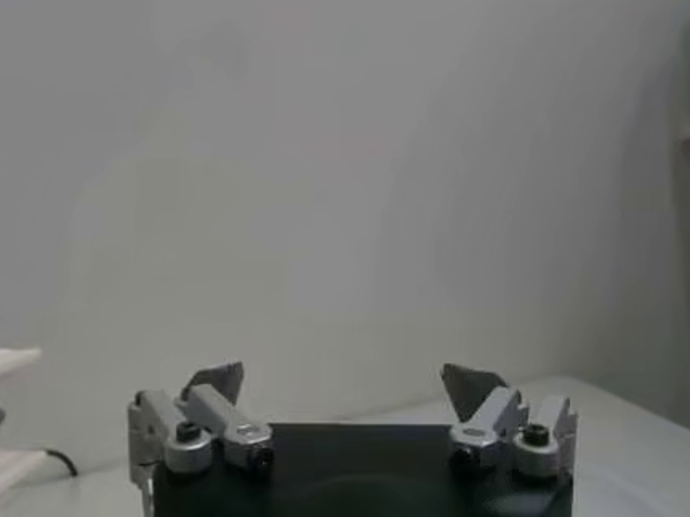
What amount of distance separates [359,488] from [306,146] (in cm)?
57.2

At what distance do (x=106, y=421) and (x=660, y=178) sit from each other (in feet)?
2.579

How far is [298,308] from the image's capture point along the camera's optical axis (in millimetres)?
669

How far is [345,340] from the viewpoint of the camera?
2.214ft

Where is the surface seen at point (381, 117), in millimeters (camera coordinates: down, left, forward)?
(-181, -46, 675)

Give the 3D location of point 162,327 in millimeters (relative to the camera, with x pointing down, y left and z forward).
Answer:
(87, 233, 655)

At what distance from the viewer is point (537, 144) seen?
69.2 cm

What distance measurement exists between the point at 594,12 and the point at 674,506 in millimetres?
603

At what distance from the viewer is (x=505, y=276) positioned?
2.271 feet

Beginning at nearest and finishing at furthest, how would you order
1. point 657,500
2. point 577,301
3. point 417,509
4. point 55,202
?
1. point 417,509
2. point 657,500
3. point 55,202
4. point 577,301

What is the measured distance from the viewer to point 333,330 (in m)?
0.673

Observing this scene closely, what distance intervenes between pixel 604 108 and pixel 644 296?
0.835 ft

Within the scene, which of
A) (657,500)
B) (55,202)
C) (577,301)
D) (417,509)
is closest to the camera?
(417,509)

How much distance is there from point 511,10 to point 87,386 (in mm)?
730

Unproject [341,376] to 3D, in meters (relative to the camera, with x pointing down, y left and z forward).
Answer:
(0.152, 0.005, 0.675)

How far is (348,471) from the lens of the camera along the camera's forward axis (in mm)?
141

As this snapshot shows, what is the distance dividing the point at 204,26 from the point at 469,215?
418mm

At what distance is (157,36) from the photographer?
25.65 inches

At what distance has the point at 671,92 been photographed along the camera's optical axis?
70.7 centimetres

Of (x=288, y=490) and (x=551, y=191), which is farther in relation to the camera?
(x=551, y=191)

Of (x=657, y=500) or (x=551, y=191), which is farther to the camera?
(x=551, y=191)

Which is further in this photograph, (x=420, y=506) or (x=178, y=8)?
(x=178, y=8)

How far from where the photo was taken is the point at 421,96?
2.226 feet
